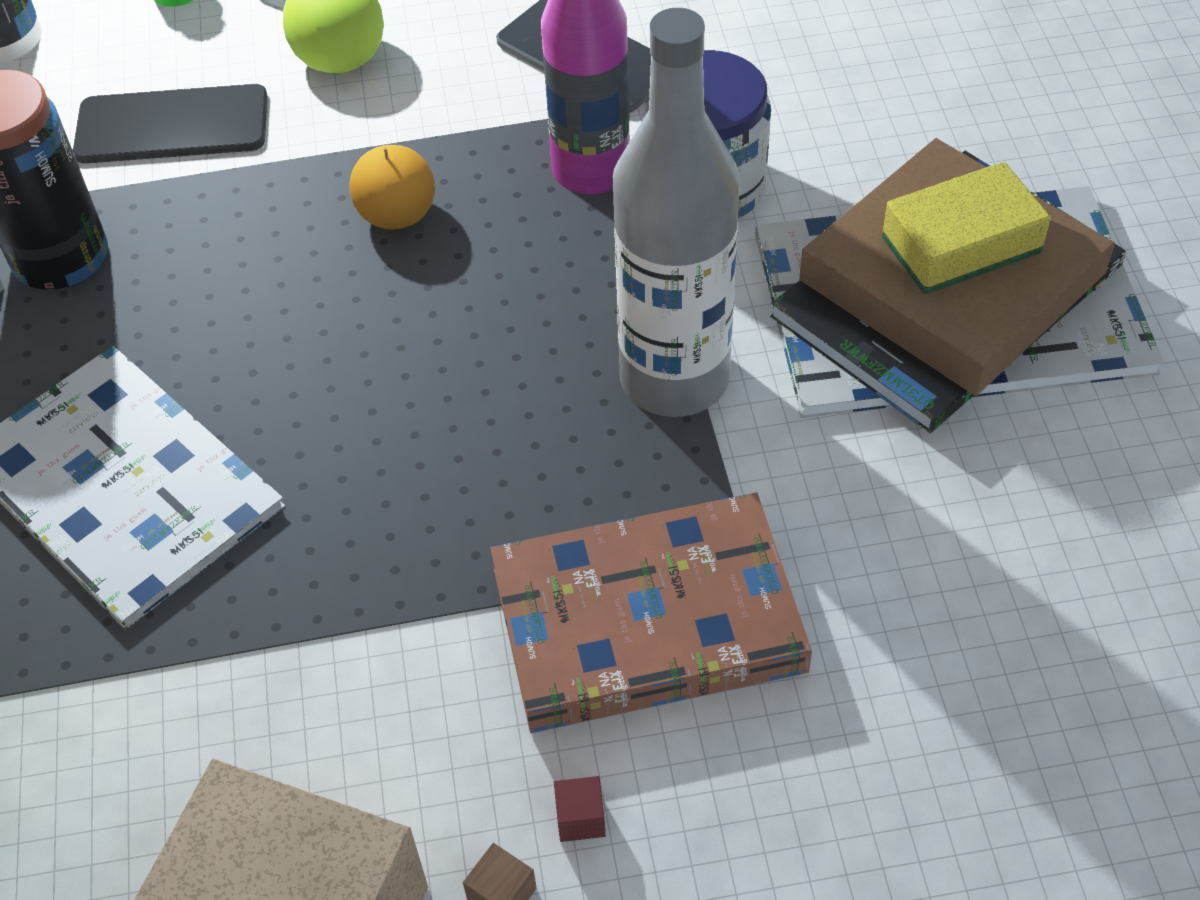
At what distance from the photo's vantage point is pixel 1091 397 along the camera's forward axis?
3.716 feet

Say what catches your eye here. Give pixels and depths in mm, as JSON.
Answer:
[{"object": "cube", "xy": [579, 808], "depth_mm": 941}, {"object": "box", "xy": [961, 313], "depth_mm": 1101}]

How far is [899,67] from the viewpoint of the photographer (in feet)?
4.372

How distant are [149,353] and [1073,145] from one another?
27.65 inches

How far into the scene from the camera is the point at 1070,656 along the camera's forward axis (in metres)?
1.017

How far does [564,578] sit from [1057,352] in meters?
0.380

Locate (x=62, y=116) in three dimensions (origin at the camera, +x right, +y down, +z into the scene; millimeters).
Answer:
(-426, -264, 1330)

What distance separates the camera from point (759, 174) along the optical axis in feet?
3.988

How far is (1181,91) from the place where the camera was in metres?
1.306

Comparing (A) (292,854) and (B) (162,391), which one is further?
(B) (162,391)

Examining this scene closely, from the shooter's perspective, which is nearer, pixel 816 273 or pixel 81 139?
pixel 816 273

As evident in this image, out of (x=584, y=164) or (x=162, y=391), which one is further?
(x=584, y=164)

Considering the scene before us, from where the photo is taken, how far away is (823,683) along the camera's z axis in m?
1.012

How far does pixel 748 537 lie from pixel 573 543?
10.9 cm

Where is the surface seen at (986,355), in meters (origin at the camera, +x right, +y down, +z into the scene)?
(0.249, -0.061, 1.080)

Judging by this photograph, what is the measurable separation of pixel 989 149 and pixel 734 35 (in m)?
0.232

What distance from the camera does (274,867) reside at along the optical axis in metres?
0.865

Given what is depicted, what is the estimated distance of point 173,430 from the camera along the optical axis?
112.5 centimetres
